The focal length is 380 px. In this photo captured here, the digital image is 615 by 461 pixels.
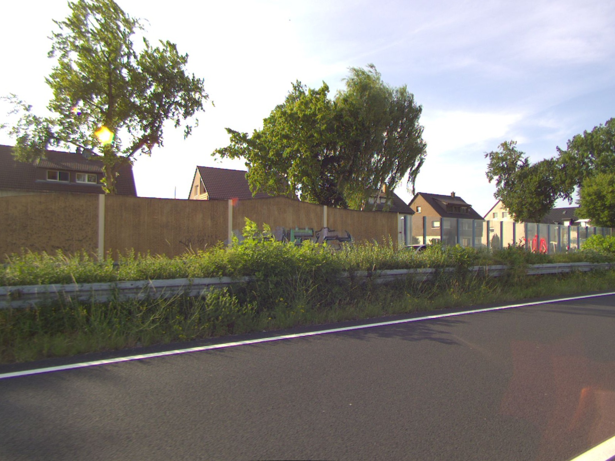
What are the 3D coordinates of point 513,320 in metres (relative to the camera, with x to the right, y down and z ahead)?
(3.59, 1.52, 6.73)

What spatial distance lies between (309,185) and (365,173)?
5033 millimetres

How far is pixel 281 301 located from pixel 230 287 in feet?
3.29

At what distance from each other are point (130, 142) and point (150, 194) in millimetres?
4577

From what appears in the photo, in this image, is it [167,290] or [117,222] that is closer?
[167,290]

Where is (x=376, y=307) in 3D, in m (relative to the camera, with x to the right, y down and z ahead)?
(1.36, 1.47, 7.50)

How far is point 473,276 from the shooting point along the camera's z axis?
10.0m

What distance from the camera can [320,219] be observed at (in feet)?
74.5

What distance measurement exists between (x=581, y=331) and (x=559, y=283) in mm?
5658

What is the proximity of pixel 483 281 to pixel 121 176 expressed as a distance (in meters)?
36.1

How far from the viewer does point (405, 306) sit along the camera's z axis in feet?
25.1

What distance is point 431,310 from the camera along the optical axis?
24.6 ft

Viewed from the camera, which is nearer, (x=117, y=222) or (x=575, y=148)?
(x=117, y=222)

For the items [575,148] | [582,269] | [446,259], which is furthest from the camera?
[575,148]

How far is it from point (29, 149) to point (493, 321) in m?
24.6

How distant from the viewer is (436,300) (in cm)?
831

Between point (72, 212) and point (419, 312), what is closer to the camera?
point (419, 312)

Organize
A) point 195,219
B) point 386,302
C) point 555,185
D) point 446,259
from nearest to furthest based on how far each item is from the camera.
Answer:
1. point 386,302
2. point 446,259
3. point 195,219
4. point 555,185

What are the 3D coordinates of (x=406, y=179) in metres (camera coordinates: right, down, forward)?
(8.01, -3.94, 31.04)

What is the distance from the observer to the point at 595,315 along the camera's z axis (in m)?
7.54

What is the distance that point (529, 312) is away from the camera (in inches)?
294

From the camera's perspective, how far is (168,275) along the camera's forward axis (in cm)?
614

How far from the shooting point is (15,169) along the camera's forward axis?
106 feet
